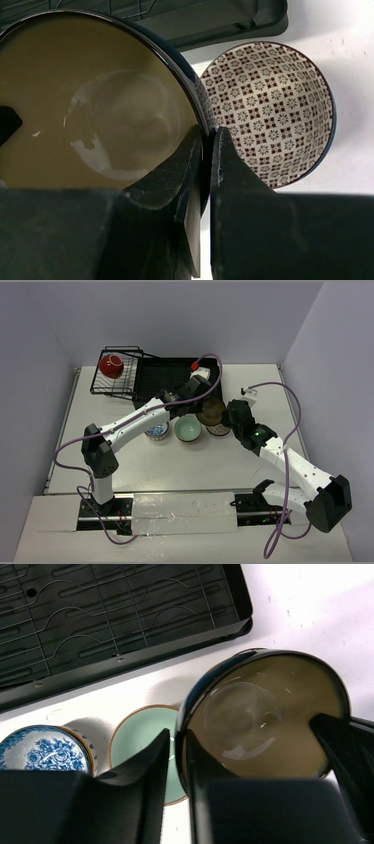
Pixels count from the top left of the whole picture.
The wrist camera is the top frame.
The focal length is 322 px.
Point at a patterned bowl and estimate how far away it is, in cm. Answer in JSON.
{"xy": [272, 113], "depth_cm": 30.0}
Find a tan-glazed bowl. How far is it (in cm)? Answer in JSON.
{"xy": [85, 113], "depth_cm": 18.8}
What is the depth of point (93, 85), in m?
0.183
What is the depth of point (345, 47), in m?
0.308
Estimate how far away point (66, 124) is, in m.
0.185
